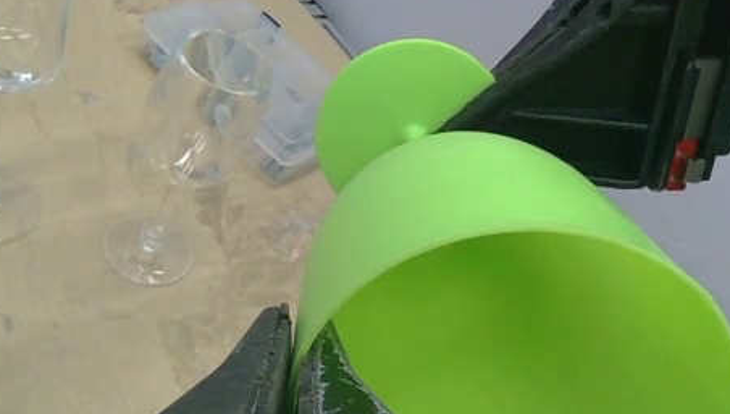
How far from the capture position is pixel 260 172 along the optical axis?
2.040ft

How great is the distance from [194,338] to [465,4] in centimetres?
50.0

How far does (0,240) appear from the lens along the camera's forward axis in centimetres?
45.3

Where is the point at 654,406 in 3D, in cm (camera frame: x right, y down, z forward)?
(5.9, 4.1, 14.3)

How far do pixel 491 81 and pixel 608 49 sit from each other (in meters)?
0.041

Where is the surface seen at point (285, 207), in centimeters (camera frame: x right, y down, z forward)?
(-7.1, 0.1, 60.4)

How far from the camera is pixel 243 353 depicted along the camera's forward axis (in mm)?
117

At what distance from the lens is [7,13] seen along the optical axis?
1.180 feet

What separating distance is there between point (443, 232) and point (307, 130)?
544mm

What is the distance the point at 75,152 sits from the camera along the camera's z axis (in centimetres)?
53.6

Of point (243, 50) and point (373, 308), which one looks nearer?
point (373, 308)

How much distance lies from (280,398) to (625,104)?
0.643 feet

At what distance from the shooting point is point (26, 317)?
16.83 inches

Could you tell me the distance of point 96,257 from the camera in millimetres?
481

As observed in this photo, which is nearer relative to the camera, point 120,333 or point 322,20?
point 120,333

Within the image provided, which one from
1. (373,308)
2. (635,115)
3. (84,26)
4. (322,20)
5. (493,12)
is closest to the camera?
(373,308)

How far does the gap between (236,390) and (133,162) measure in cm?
49.4

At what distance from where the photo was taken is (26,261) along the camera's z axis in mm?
454

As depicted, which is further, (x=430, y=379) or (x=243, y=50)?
(x=243, y=50)

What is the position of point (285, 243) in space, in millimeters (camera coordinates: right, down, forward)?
(-67, 30, 576)

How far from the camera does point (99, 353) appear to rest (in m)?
0.435

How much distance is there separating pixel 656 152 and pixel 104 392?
340 mm

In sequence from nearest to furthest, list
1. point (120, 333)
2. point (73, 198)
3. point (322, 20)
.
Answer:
point (120, 333) < point (73, 198) < point (322, 20)
